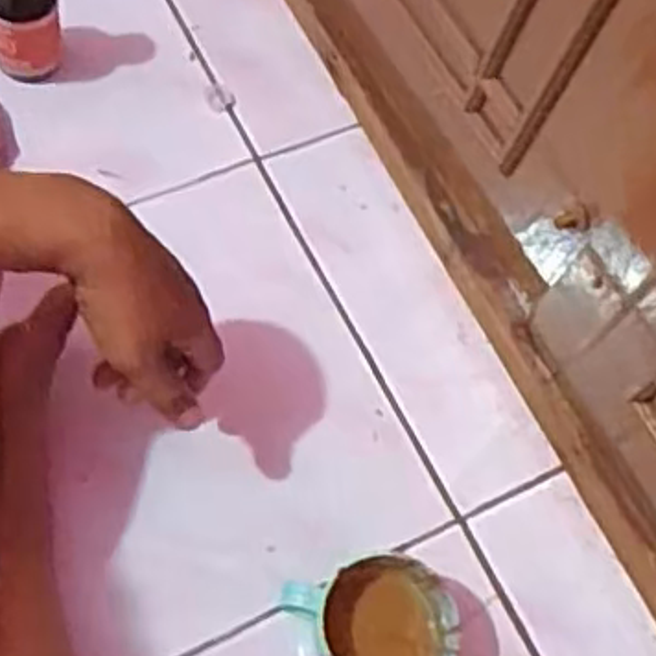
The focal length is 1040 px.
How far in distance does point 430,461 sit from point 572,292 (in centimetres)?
14.8

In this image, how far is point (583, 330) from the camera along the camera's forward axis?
69.3 centimetres

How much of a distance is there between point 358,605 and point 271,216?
0.988ft

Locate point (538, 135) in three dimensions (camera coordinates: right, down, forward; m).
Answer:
(0.134, -0.123, 0.669)

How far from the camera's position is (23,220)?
1.622 feet

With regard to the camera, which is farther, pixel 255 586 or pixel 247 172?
pixel 247 172

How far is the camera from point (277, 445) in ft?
2.331

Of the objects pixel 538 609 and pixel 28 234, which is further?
pixel 538 609

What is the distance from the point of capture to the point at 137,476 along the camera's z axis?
685 mm

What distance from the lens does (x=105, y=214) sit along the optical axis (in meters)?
0.529

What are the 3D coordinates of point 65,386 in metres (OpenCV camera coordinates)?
(-0.178, 0.039, 0.696)

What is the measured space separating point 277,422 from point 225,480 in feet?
0.173

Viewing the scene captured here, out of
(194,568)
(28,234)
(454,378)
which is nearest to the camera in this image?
(28,234)

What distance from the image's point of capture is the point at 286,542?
68.3 centimetres

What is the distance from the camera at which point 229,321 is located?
741 millimetres

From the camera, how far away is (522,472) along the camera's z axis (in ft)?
2.387

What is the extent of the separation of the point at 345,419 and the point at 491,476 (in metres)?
0.104

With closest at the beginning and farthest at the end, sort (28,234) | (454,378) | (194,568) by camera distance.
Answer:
(28,234), (194,568), (454,378)

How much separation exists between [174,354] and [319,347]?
0.652ft

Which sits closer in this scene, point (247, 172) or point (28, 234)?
point (28, 234)

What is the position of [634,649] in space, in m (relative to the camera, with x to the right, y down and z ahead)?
(0.191, 0.200, 0.690)

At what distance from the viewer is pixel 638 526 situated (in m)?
0.699

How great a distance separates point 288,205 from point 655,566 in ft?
1.155
